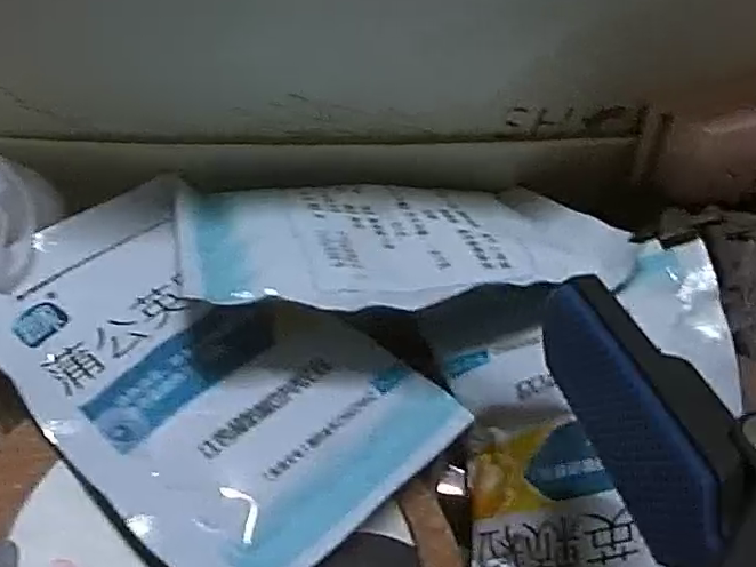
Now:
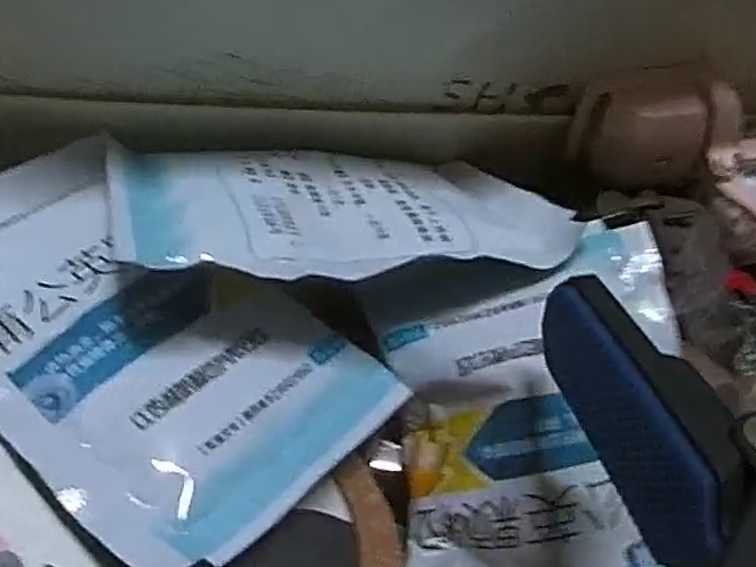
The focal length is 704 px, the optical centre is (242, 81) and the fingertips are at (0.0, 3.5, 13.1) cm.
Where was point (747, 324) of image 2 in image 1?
out of view
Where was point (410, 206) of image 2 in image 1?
[471, 235]
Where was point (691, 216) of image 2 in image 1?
[752, 230]
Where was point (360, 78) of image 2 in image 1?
[420, 111]
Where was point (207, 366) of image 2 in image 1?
[272, 396]
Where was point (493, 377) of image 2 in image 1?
[553, 400]
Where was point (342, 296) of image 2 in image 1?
[404, 325]
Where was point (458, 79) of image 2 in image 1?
[516, 107]
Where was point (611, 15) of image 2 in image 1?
[664, 35]
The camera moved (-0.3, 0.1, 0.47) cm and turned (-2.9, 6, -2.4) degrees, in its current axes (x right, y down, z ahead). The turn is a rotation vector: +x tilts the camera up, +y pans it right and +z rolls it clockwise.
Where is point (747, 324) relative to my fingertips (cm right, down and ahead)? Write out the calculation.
Match in image 1: out of view, so can't triangulate
Depth ~ 13.3 cm
Right of the camera ~ 12.5 cm
Down from the camera ~ 6.0 cm
From the fingertips = (right, down, depth) - fingertips = (12.5, 6.0, 13.3) - (0.0, 3.5, 13.1) = (12.5, 2.5, 0.2) cm
Between the fingers? no
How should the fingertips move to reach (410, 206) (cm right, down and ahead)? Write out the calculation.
Match in image 1: (471, 235)
Lens distortion: too large to triangulate
Depth ~ 14.3 cm
Right of the camera = (x - centre x) * depth / focal length = (410 - 242) * 14.3 / 704 = 3.4 cm
Down from the camera = (y - centre y) * depth / focal length = (206 - 81) * 14.3 / 704 = 2.5 cm
From the fingertips = (right, down, depth) - fingertips = (3.4, 2.5, 14.3) - (0.0, 3.5, 13.1) = (3.4, -1.0, 1.2) cm
Between the fingers? maybe
